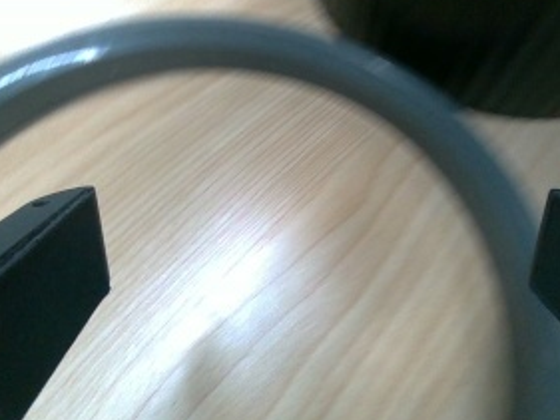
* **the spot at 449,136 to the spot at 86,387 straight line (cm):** 16.7
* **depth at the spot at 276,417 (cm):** 14.2
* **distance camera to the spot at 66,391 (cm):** 14.5
